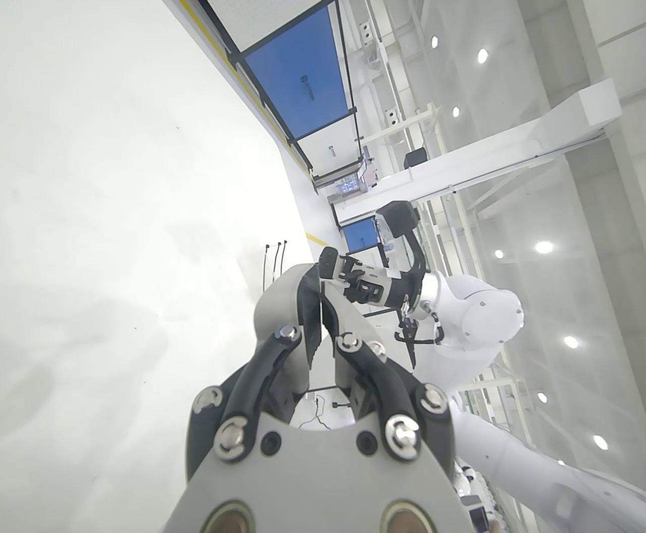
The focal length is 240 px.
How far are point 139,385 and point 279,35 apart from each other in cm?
219.1

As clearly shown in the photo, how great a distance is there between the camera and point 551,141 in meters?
2.133

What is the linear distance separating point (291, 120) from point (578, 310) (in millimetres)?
3952

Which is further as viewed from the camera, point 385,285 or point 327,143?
point 327,143

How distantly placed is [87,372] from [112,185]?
0.467 feet

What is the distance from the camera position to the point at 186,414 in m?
0.182

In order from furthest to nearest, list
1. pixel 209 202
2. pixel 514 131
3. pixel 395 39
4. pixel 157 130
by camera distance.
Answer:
pixel 395 39
pixel 514 131
pixel 209 202
pixel 157 130

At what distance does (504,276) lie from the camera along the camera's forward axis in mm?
3738

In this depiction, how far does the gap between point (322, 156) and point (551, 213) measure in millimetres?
2909

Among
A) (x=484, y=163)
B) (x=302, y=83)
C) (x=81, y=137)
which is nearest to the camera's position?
(x=81, y=137)

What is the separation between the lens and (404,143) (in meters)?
4.327

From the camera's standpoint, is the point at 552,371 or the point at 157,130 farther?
the point at 552,371

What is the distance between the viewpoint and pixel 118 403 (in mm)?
141

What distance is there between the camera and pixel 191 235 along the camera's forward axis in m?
0.247

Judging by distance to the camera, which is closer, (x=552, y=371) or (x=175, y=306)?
(x=175, y=306)

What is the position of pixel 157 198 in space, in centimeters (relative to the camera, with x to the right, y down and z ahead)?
(-15.6, -8.1, 21.8)

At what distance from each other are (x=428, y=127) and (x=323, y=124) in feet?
8.757

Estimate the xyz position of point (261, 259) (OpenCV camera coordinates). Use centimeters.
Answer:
(-9.6, -3.8, 38.5)

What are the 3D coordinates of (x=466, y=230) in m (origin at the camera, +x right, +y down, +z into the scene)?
(2.715, -0.942, 4.153)

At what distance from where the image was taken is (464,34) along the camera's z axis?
2.867m

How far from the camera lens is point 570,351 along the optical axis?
2873 millimetres

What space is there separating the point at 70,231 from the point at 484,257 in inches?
200.14

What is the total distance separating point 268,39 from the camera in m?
1.503
